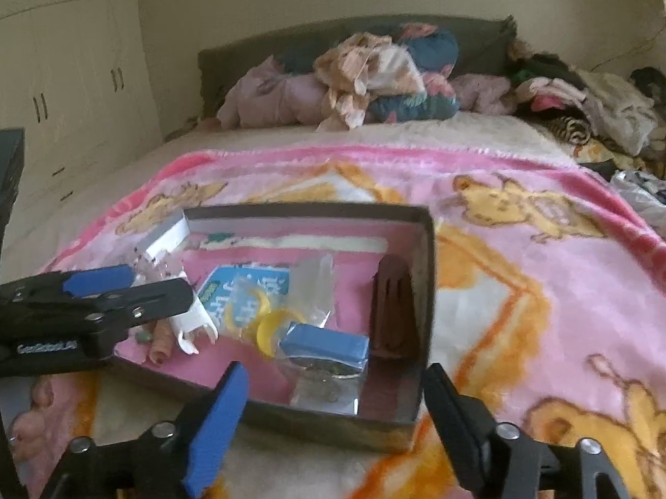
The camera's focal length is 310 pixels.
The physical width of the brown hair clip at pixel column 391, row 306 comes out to 3.2 cm.
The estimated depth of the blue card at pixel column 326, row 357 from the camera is 14.4 cm.
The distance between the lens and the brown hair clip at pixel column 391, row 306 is 22.2 cm.
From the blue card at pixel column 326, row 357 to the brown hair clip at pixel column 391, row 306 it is 9.2 cm.
